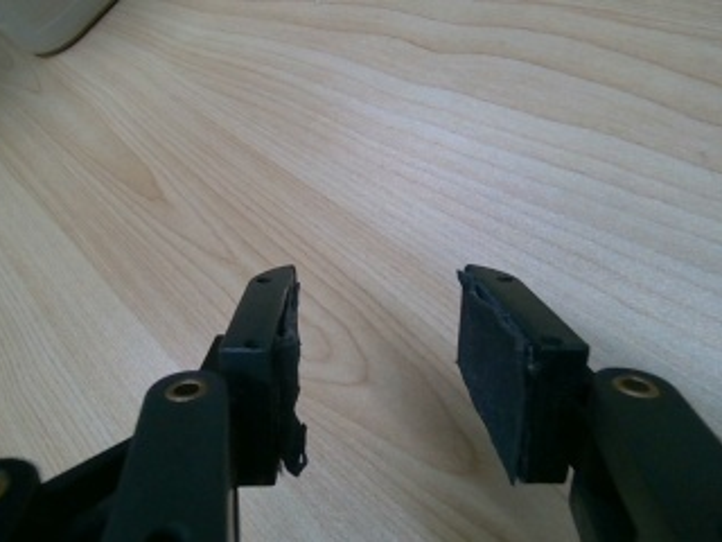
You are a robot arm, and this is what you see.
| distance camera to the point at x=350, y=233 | 161 millimetres |
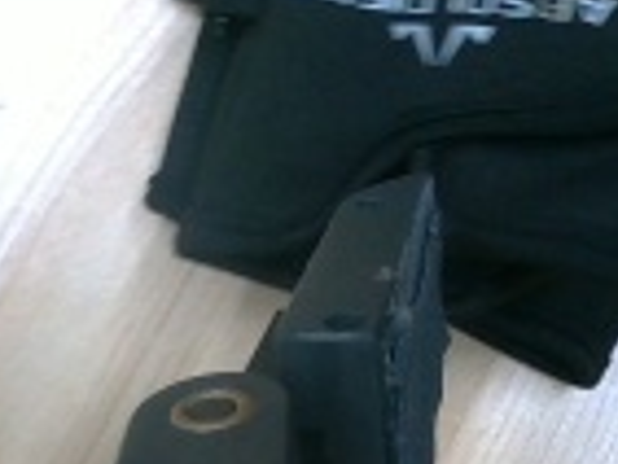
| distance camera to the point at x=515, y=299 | 156 millimetres |
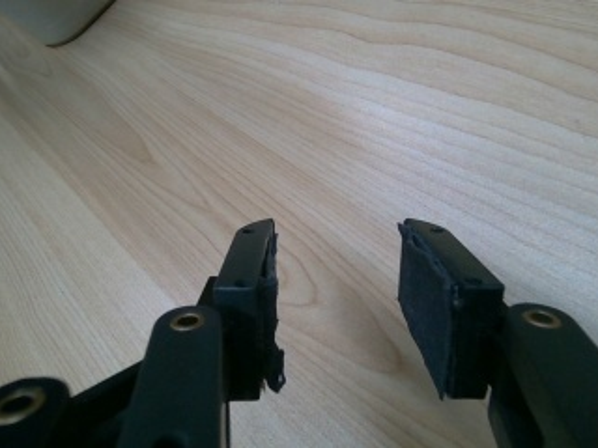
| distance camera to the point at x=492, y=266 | 129 millimetres |
